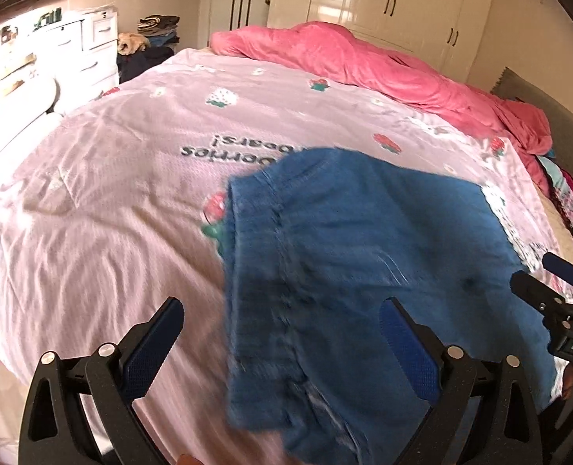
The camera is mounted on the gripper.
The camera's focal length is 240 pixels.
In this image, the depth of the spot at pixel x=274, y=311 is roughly 14.5 cm.
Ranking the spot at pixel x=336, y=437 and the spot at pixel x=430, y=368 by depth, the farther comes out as the spot at pixel x=336, y=437.
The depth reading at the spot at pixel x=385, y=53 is 108.1 cm.
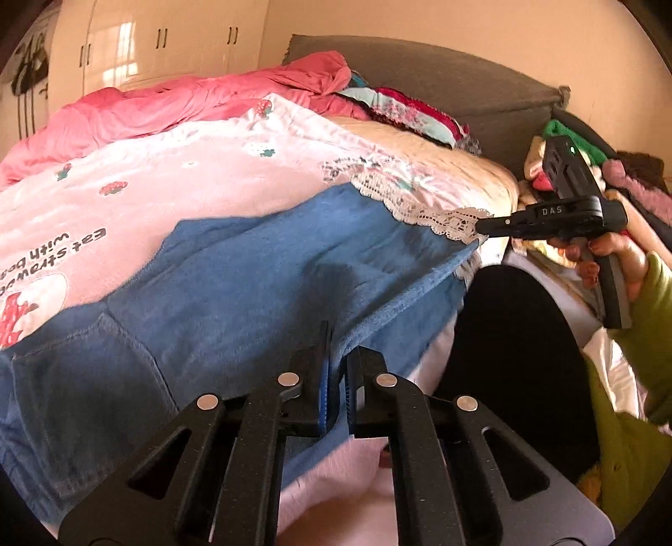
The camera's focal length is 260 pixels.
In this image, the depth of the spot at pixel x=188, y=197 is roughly 30.2 cm.
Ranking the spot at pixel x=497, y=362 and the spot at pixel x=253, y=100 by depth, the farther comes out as the spot at pixel x=253, y=100.
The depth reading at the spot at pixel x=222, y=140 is 49.4 cm.
